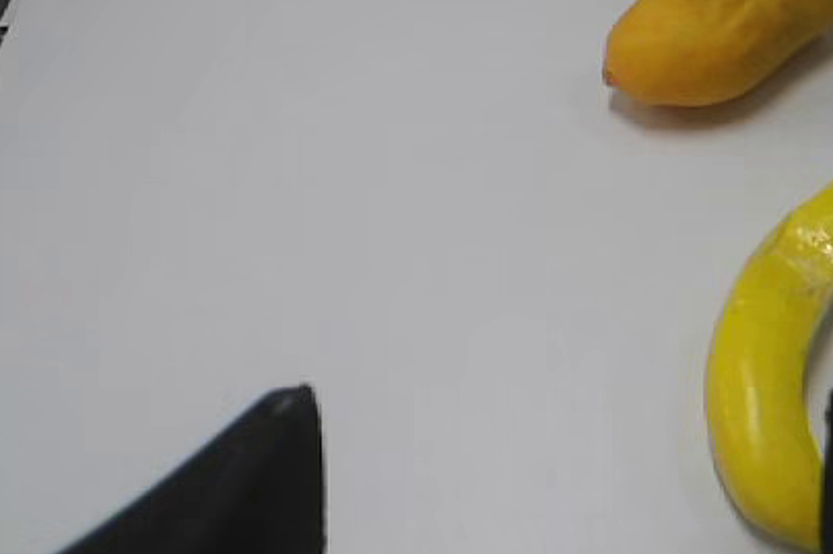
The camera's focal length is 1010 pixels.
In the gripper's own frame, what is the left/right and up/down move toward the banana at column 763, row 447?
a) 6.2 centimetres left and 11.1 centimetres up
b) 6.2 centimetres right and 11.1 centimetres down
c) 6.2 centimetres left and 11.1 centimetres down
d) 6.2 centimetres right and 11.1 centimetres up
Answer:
b) 6.2 centimetres right and 11.1 centimetres down
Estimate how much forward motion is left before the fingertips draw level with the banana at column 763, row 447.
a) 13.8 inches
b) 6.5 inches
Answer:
b) 6.5 inches
